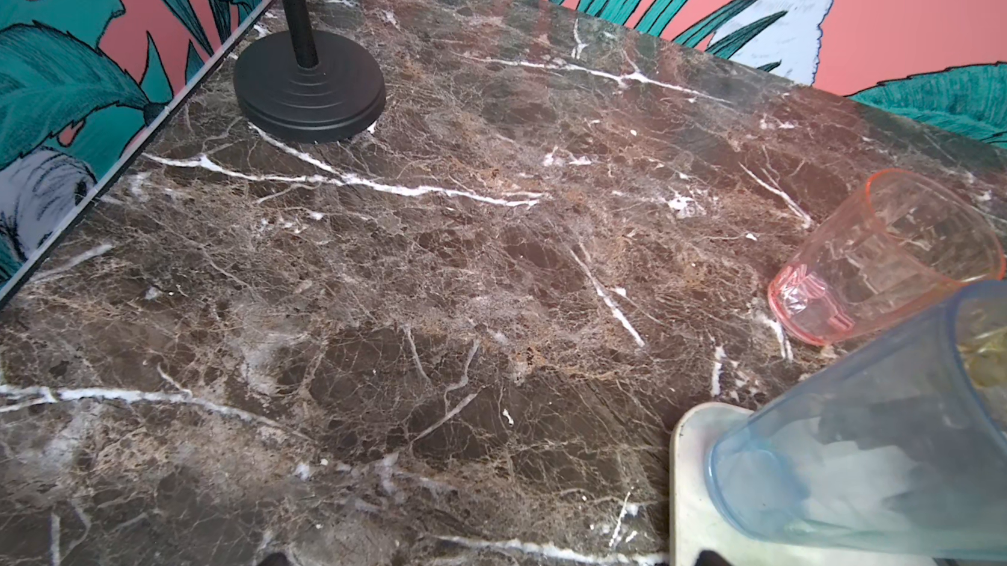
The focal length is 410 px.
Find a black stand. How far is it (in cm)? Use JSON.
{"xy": [308, 80], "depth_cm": 31.0}
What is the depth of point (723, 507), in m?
0.229
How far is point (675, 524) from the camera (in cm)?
21.8
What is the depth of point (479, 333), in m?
0.264
